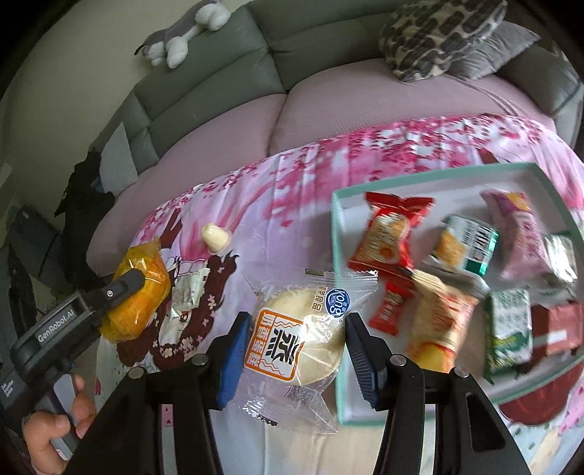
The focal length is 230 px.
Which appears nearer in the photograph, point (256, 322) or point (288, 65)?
point (256, 322)

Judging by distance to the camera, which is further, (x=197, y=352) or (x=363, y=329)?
(x=197, y=352)

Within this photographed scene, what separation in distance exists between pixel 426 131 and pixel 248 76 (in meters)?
0.816

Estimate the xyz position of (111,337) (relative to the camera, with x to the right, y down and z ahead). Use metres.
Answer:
(-0.168, 0.072, 0.144)

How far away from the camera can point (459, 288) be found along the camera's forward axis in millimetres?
151

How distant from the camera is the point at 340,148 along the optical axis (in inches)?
12.62

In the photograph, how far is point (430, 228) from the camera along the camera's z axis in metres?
0.203

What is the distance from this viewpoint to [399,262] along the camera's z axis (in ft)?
0.579

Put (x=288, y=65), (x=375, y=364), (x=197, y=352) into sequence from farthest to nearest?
(x=288, y=65)
(x=197, y=352)
(x=375, y=364)

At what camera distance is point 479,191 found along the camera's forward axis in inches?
7.52

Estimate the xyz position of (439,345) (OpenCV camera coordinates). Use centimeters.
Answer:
(9.5, 5.8, 11.9)

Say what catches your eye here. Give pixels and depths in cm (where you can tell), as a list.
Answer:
- small cream-coloured jelly cup (215, 238): 31.6 cm
- grey-and-white plush toy (186, 33)
- green-and-orange packet (464, 244): 15.4 cm
- clear-wrapped round bun (306, 335)
- dark green packet (509, 325)
- teal-rimmed white tray (337, 227): 23.0 cm

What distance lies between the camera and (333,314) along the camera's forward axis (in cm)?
11.0

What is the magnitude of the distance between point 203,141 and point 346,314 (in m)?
0.809

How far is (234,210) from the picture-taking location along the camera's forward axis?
354 millimetres

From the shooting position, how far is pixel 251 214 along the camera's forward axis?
0.330 metres

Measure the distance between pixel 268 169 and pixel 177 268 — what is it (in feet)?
0.769

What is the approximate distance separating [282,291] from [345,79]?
647 millimetres
